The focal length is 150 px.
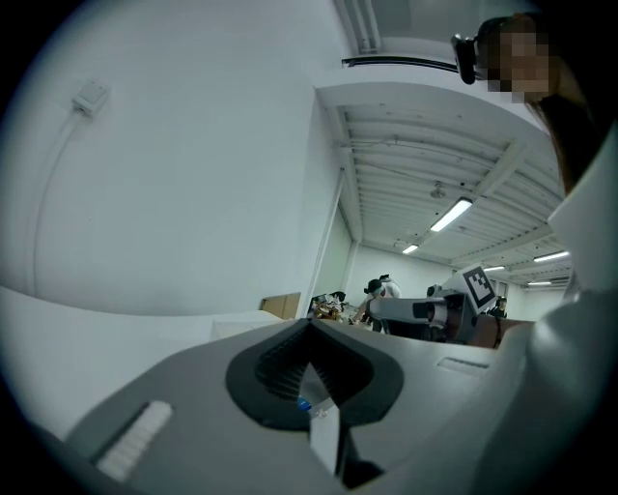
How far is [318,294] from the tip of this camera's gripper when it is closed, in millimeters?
2924

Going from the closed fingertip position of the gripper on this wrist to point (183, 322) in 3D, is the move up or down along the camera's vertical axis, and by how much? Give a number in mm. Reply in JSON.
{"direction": "down", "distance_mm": 167}

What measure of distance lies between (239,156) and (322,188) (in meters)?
1.016

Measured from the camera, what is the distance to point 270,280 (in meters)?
0.982

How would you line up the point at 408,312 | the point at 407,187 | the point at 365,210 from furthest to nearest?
the point at 365,210, the point at 407,187, the point at 408,312

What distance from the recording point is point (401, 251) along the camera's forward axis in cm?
424.8

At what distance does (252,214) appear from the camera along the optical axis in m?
0.714

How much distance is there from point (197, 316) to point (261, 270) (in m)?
0.505

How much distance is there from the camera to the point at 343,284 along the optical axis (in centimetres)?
456.8

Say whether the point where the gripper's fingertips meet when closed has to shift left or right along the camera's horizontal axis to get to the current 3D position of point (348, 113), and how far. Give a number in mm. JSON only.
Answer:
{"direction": "right", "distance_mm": 417}

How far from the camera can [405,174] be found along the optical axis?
177.6cm

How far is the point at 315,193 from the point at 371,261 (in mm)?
3919

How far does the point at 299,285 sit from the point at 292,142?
125.5 cm

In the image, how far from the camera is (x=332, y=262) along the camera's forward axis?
127.89 inches

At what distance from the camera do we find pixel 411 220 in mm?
2906

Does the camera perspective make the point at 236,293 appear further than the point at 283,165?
No

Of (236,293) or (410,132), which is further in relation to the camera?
(410,132)

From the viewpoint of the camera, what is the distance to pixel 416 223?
292.8 centimetres

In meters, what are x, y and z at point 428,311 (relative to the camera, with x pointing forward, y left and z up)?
(0.140, -0.147, -0.081)

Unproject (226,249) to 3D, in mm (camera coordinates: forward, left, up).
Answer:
(614, 377, -17)

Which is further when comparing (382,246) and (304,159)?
(382,246)

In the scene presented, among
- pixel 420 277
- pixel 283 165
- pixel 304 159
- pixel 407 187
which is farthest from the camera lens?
pixel 420 277

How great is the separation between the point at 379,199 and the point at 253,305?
2829 millimetres

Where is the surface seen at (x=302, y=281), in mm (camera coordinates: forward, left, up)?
(1492, 64, -373)

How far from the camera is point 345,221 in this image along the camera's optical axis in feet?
11.710

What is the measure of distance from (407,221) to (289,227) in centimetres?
317.2

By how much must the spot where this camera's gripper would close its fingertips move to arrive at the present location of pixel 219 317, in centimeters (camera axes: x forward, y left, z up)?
(32.2, 31.9, -19.6)
